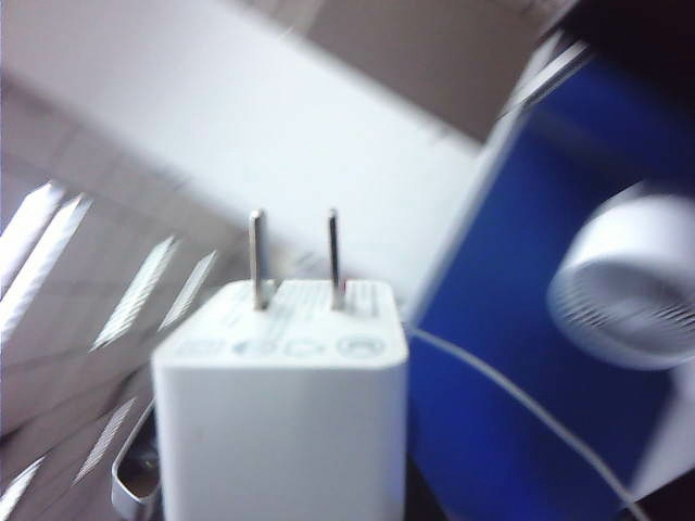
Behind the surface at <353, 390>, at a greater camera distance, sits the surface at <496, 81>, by 73.0 inches.
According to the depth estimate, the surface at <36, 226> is 103.1 inches from the camera.
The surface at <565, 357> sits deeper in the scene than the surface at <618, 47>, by 16.5 inches.
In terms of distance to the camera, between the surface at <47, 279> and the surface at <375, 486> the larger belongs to the surface at <47, 279>.
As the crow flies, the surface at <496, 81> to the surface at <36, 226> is 94.2 inches.
